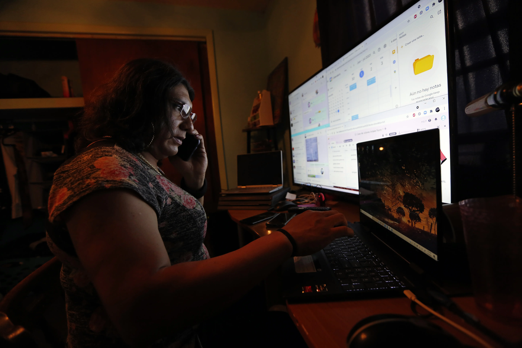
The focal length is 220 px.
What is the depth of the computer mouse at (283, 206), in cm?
120.8
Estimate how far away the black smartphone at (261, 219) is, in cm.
103.8
